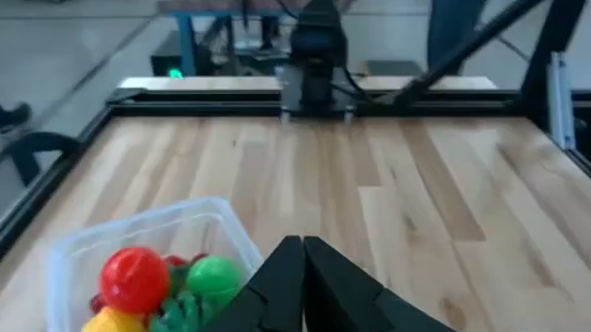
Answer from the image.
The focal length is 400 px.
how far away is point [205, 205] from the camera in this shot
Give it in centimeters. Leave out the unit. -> 39.6
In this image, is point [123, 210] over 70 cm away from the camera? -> no
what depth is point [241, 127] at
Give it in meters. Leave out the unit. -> 0.661
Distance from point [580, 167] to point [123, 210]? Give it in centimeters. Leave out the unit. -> 61.4
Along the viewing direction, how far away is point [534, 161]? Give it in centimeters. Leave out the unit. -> 58.2
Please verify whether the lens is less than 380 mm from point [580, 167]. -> no
